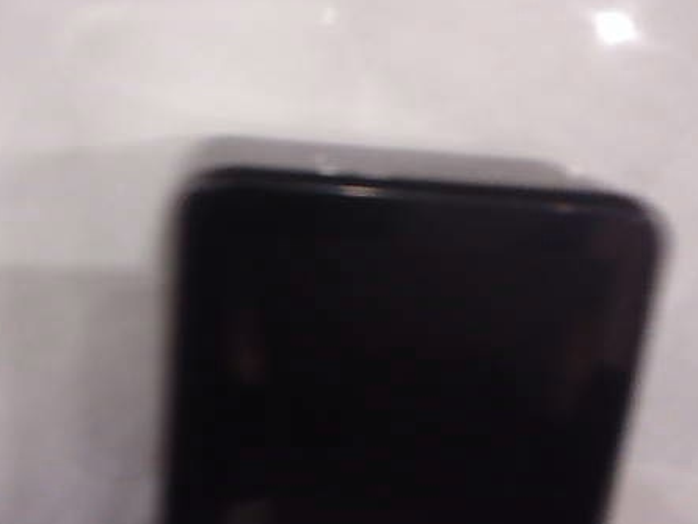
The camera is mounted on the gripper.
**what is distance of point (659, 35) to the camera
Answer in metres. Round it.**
0.08 metres

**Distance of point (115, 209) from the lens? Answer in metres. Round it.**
0.08 metres

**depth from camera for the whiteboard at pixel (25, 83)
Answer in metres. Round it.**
0.08 metres

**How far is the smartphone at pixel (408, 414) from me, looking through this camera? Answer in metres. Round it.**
0.09 metres

